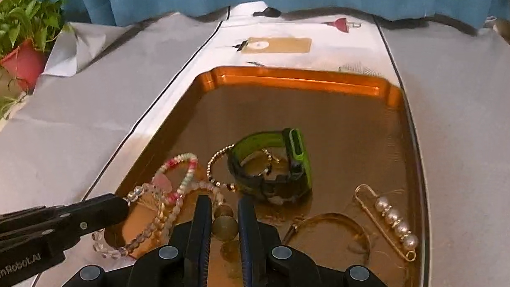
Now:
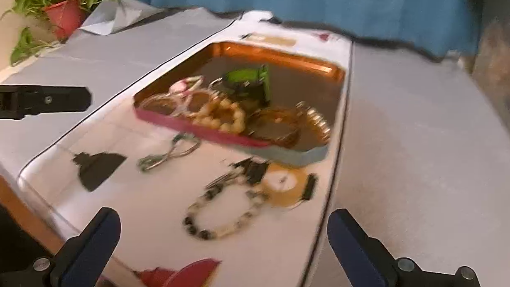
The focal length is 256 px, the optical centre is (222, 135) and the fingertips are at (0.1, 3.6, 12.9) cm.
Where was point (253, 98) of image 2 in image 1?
[288, 194]
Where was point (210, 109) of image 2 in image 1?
[220, 240]
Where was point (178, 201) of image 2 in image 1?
out of view
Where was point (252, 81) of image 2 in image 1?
[281, 164]
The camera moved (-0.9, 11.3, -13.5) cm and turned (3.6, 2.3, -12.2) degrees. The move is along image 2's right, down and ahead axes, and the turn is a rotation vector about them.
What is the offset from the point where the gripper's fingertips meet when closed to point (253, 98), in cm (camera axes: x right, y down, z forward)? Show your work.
In image 1: (288, 194)
Lens distortion: small
Corrected for the turn = (288, 194) rotated by (-3.6, -2.3, 12.2) degrees = (263, 222)
Parallax in y = 222 - 98 = 124 px
Pixels from centre = 222 - 135 = 87 px
Depth = (focal length · move down - pixels from centre · move ahead) / parallax = (256 · 11.3 - 87 · (-13.5)) / 124 = (2892.8 - (-1174.5)) / 124 = 4067.3 / 124 = 32.8 cm
Right of the camera = (x - centre x) · depth / focal length = (253 - 222) · 32.8 / 256 = 4.0 cm
Down from the camera = (y - centre y) · depth / focal length = (98 - 135) · 32.8 / 256 = -4.7 cm
Offset = (right, down, depth) - fingertips = (4.0, -4.7, 32.8) - (0.1, 3.6, 12.9) = (3.9, -8.3, 19.9) cm
Between the fingers? no
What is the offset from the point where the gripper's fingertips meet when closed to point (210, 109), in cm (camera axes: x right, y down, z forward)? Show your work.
In image 1: (220, 240)
Lens distortion: small
Corrected for the turn = (220, 240) rotated by (-3.6, -2.3, 12.2) degrees = (185, 256)
Parallax in y = 256 - 109 = 147 px
Pixels from centre = 256 - 135 = 121 px
Depth = (focal length · move down - pixels from centre · move ahead) / parallax = (256 · 11.3 - 121 · (-13.5)) / 147 = (2892.8 - (-1633.5)) / 147 = 4526.3 / 147 = 30.8 cm
Right of the camera = (x - centre x) · depth / focal length = (210 - 222) · 30.8 / 256 = -1.4 cm
Down from the camera = (y - centre y) · depth / focal length = (109 - 135) · 30.8 / 256 = -3.1 cm
Offset = (right, down, depth) - fingertips = (-1.4, -3.1, 30.8) - (0.1, 3.6, 12.9) = (-1.5, -6.7, 17.9) cm
Between the fingers? no
